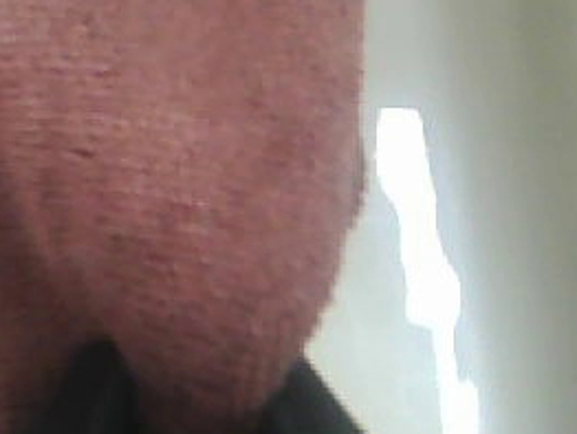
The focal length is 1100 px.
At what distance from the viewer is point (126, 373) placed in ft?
0.356

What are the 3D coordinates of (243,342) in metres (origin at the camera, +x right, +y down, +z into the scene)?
(-0.004, 0.012, 0.107)

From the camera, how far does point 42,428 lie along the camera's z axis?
9.6cm

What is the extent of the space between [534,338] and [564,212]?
0.035m

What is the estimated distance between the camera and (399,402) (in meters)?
0.308

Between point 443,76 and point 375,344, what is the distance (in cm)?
7.6

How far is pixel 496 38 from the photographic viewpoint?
31.0 cm

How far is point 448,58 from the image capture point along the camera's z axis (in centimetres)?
30.9

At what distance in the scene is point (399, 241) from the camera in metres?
0.306

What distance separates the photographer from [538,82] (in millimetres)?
312

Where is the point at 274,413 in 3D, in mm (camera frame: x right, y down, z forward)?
(-1, 18, 101)

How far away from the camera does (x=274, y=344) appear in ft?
0.353

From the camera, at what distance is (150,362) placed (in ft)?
0.362

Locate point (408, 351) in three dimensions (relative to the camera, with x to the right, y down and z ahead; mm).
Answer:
(32, 36, 308)

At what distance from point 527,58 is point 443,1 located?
28 mm
